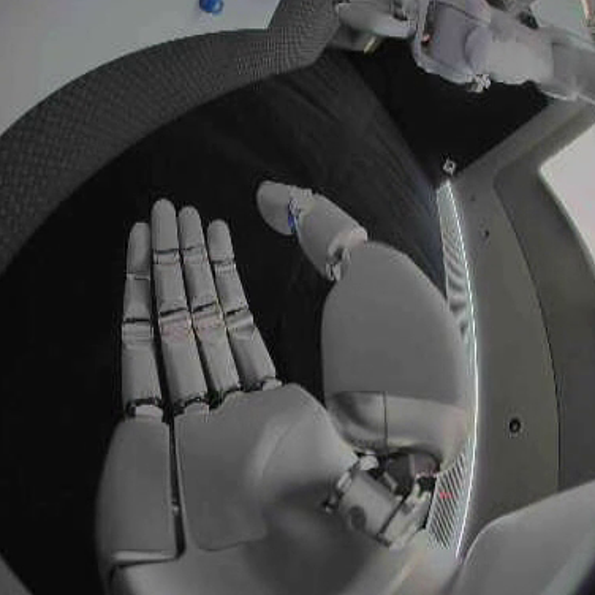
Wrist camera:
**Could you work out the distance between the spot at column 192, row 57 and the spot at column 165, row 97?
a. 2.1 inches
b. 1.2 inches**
a

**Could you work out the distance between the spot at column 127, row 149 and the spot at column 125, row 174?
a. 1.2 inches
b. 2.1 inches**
a

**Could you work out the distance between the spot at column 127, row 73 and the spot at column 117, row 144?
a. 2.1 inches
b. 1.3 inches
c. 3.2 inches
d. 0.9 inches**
c

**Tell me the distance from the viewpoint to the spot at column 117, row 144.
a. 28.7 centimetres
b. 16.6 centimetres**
b

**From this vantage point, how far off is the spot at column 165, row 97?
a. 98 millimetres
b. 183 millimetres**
b

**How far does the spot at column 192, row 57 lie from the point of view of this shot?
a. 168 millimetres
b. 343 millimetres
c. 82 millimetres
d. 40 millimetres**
a

